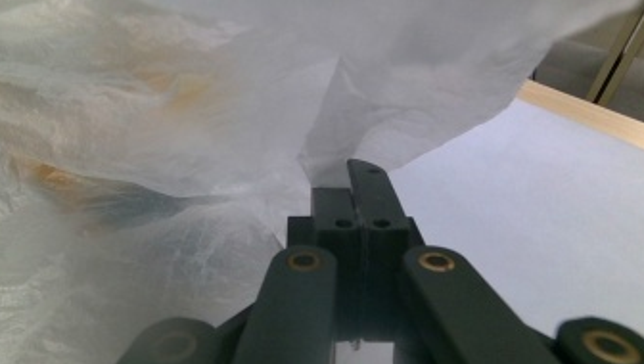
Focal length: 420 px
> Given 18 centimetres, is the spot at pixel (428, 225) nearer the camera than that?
No.
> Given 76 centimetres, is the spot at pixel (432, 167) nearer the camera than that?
Yes.
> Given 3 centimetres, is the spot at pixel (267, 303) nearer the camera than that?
No.
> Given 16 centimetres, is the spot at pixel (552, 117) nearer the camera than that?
No.
